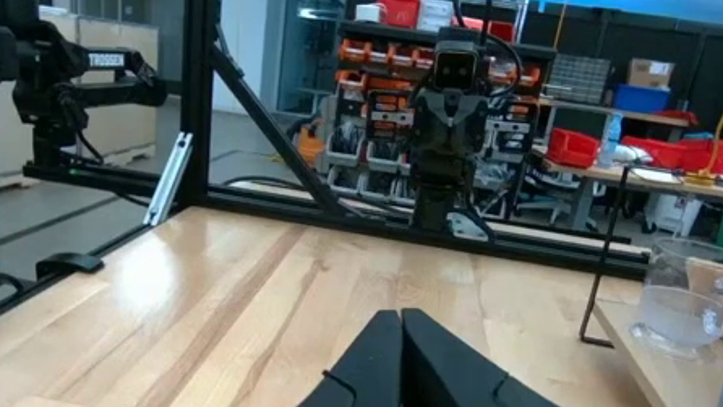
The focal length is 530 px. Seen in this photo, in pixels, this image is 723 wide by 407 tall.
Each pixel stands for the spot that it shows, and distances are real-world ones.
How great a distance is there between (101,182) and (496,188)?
207.1cm

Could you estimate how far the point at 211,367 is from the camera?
394mm

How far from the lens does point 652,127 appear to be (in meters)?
3.771

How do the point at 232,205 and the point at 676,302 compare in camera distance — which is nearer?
the point at 676,302

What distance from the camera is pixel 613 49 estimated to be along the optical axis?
4.169 meters

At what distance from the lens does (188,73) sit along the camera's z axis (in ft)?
2.414

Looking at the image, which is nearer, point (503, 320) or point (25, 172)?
point (503, 320)

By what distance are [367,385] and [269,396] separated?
331mm

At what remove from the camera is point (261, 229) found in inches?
28.44

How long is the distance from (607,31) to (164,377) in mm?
4555

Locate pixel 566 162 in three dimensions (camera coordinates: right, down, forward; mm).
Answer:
(853, -165, 2218)

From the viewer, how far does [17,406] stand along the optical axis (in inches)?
12.70

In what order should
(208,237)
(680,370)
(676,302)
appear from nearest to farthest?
(680,370) → (676,302) → (208,237)

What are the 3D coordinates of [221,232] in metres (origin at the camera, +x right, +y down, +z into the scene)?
(-0.188, 0.040, 0.694)

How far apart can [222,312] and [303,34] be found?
4594 millimetres

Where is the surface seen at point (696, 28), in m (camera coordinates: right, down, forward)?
(2.496, -1.299, 4.050)

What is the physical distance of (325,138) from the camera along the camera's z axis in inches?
104.46

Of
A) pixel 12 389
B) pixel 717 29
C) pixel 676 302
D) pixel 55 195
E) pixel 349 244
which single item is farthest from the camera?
pixel 717 29

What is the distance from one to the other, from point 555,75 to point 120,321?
4072mm

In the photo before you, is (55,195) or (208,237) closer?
(208,237)

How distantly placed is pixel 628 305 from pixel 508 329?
0.384ft

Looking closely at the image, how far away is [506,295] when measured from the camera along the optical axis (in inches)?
24.25

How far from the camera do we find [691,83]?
4078 millimetres
